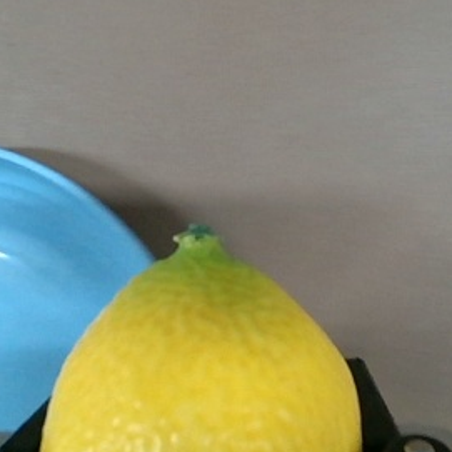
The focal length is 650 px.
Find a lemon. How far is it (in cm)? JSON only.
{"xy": [202, 421], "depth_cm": 9.9}
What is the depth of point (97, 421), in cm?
10.2
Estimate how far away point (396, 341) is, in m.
0.220
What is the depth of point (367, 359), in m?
0.222
